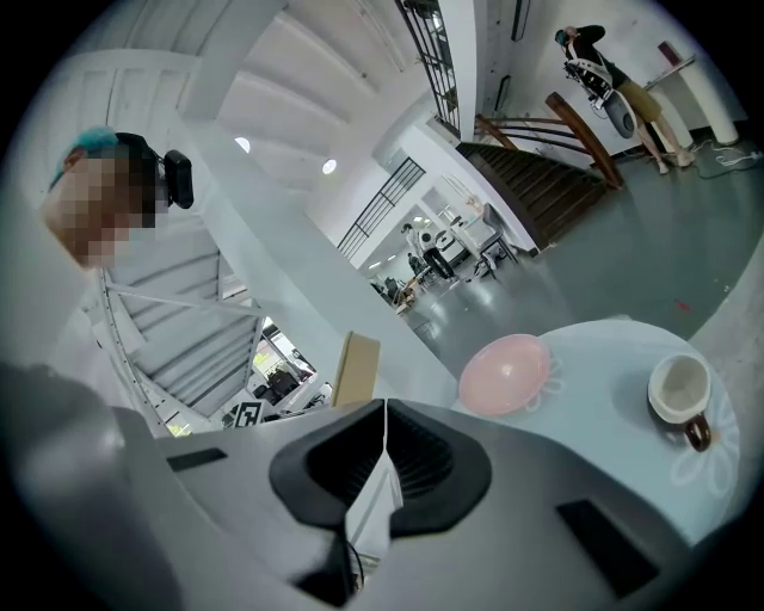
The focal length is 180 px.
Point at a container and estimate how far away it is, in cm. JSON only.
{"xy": [355, 369], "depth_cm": 20.1}
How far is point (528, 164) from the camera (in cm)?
198.1
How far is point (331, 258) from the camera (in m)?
0.565
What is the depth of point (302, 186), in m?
4.848
